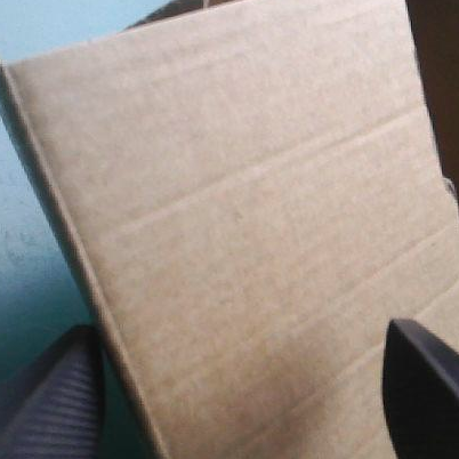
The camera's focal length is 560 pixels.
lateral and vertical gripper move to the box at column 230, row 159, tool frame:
left: 3 mm / up: 40 mm
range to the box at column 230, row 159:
121 mm
